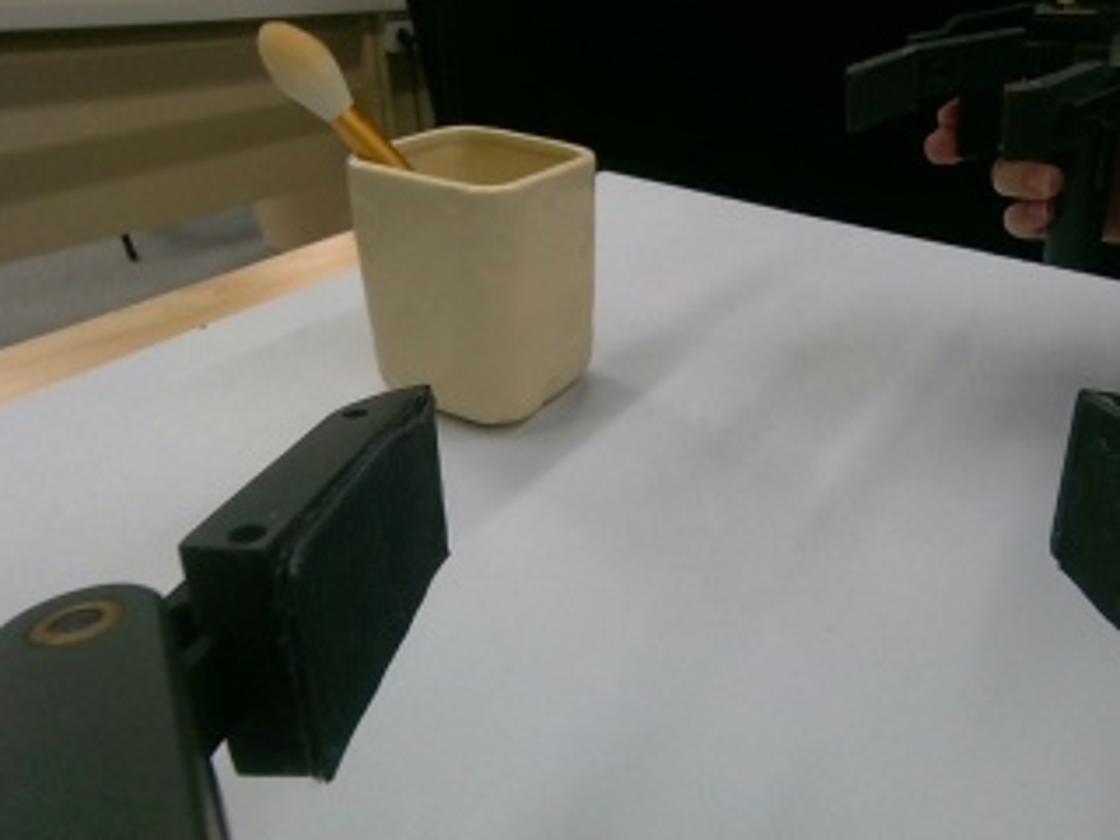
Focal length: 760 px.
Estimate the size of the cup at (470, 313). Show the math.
Physical span ≈ 13.8 cm
Edge pixels: (470, 127), (470, 418)
Apparent span = 418 - 127 = 291 px
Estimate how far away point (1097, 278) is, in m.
0.535
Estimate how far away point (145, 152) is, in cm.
168.2
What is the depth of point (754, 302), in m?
0.474
